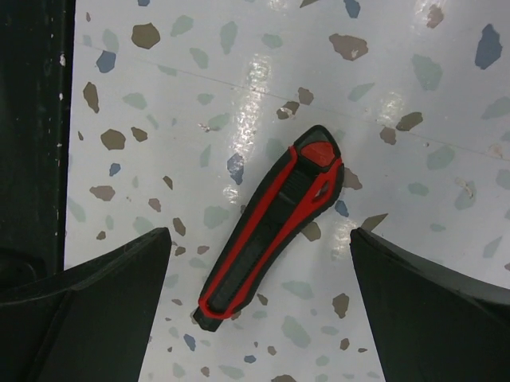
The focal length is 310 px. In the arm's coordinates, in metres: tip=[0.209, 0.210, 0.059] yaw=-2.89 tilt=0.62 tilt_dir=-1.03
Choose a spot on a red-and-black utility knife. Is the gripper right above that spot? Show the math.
Red-and-black utility knife: pixel (271, 231)
Where the gripper would land: (271, 210)
Error right in the image ≈ 0.000 m
Error up in the image ≈ -0.012 m
Image right, in the arm's axes = (cos(yaw), sin(yaw)) = (cos(-2.89), sin(-2.89)) = (-0.969, -0.249)
Image up, in the arm's axes = (-sin(yaw), cos(yaw)) = (0.249, -0.969)
Move = error right * image right + error up * image up = 0.000 * (-0.969, -0.249) + (-0.012) * (0.249, -0.969) = (-0.003, 0.012) m
Target = tip + move = (0.209, 0.210) + (-0.003, 0.012) = (0.206, 0.222) m
Length of the move = sqrt((-0.003)^2 + 0.012^2) = 0.012 m
Lined up (within 0.02 m)? 0.012 < 0.02, so yes
